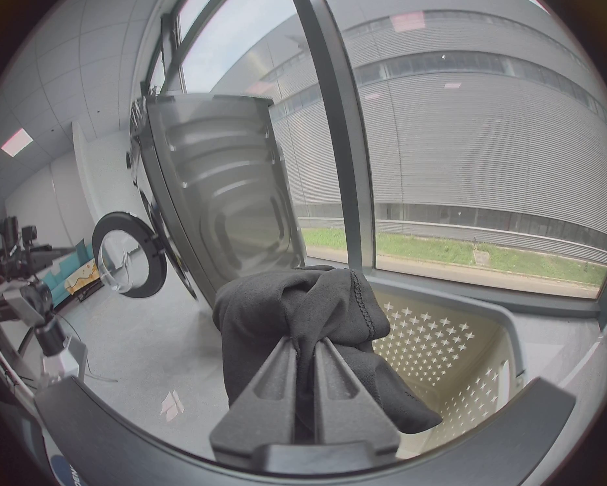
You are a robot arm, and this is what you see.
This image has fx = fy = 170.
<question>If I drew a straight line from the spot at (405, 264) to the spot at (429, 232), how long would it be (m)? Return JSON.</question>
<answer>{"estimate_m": 0.19}</answer>
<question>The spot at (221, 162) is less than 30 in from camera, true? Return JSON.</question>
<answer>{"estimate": true}</answer>
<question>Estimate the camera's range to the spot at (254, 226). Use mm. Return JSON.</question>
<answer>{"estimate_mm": 464}</answer>
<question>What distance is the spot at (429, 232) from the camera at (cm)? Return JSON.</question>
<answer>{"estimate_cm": 58}</answer>
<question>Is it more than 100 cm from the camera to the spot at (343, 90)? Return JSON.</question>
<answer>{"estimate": false}</answer>
